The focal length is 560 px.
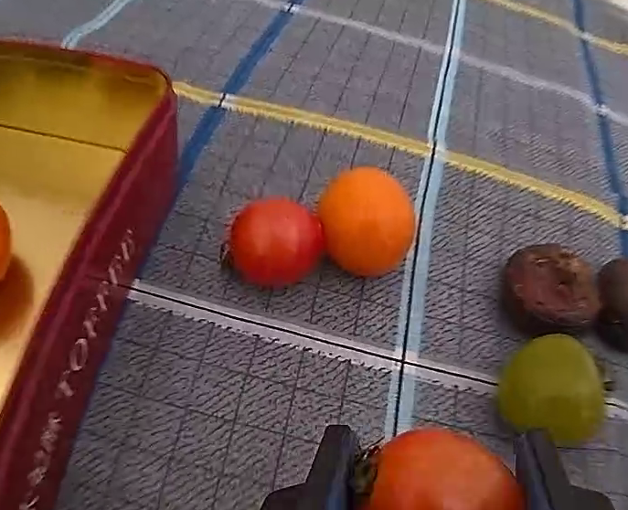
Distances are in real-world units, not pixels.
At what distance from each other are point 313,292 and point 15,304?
11.3 cm

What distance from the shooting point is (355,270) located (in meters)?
0.20

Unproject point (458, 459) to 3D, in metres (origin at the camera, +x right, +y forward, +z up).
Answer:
(0.027, 0.100, -0.039)

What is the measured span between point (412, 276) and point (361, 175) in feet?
0.15

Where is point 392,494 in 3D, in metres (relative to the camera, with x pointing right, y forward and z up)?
(0.013, 0.098, -0.045)

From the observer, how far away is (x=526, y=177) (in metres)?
0.26

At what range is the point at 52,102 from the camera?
21.9 cm

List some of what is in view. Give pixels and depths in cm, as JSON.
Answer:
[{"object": "green fruit", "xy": [551, 390], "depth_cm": 16.1}, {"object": "red tomato", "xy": [440, 503], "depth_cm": 9.4}]

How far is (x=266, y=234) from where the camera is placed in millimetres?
185

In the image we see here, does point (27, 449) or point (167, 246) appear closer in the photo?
point (27, 449)

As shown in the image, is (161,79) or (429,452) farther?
(161,79)

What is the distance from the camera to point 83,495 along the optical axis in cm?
15.1

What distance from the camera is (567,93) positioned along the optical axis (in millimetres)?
323

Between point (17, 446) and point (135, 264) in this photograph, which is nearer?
point (17, 446)

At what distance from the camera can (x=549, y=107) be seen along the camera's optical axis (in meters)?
0.31

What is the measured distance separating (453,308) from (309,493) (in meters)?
0.13

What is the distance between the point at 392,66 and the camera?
0.31 metres

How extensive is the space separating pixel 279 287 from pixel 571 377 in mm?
102
